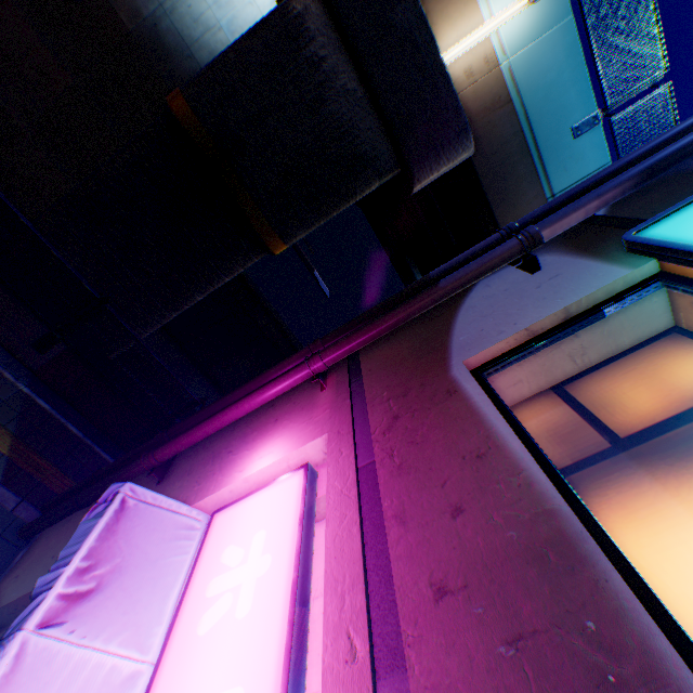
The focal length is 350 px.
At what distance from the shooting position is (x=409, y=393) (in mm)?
3006

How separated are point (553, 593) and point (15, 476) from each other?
293 inches

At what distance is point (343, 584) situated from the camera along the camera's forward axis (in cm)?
192

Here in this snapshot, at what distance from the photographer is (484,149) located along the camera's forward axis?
7.28 meters

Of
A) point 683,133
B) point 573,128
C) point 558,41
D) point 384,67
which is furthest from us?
point 573,128

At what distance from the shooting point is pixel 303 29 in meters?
5.79

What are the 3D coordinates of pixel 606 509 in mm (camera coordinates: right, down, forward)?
(1560, 976, 2076)

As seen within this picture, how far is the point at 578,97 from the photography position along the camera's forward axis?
22.7ft

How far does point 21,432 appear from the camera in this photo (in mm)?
5891

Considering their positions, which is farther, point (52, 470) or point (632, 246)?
point (52, 470)

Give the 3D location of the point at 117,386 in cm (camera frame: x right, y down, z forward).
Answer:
(-439, 76, 664)

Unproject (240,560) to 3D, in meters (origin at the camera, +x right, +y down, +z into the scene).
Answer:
(-0.80, 1.63, 2.63)

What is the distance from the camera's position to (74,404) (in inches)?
272

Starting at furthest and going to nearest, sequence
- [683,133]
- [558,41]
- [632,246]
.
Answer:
[558,41] → [683,133] → [632,246]

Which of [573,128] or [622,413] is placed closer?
[622,413]

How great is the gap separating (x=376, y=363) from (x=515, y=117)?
6622 millimetres

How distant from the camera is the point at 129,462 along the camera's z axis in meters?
4.88

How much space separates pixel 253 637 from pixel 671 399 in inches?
123

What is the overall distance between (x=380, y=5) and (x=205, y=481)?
297 inches

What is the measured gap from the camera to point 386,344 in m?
4.03

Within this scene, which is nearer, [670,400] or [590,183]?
[670,400]

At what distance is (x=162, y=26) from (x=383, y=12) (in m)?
12.4

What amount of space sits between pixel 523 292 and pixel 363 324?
1723 mm
